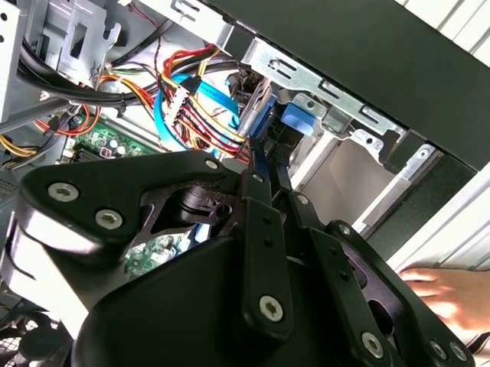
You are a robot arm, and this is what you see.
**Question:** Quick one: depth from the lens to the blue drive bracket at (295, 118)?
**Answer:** ~148 mm

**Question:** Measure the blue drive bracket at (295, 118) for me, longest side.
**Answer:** ~16 mm

